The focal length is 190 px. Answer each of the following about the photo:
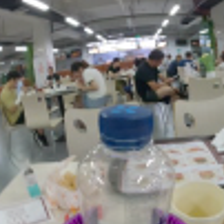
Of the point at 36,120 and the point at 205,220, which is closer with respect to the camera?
the point at 205,220

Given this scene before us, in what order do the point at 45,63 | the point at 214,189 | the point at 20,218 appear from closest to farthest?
the point at 214,189, the point at 20,218, the point at 45,63

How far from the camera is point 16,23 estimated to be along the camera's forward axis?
5788 mm

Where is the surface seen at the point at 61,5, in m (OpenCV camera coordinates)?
(-1.621, -3.352, 5.203)

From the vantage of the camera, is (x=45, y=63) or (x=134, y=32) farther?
(x=134, y=32)

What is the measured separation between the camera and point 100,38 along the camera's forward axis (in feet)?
25.233

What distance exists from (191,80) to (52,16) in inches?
194.42

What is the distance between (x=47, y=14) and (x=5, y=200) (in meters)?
5.522

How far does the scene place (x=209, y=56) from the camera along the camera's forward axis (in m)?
2.314

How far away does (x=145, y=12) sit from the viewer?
6890 millimetres

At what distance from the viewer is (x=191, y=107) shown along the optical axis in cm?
75.9

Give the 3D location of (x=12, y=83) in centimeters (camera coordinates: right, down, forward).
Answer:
(-148.2, -46.9, 259.0)

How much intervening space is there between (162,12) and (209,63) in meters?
5.662

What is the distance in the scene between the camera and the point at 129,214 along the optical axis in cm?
8.0

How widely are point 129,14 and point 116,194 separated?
317.49 inches

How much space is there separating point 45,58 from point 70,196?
293.33 inches

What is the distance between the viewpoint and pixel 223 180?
15.68 inches

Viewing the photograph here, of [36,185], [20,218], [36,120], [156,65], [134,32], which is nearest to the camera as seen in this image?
[20,218]

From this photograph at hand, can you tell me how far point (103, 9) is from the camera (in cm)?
625.5

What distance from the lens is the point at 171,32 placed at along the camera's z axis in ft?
24.778

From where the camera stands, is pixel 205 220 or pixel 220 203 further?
pixel 220 203

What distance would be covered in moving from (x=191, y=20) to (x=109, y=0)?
3.680 m

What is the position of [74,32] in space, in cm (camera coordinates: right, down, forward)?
(-162.9, -342.4, 765.1)
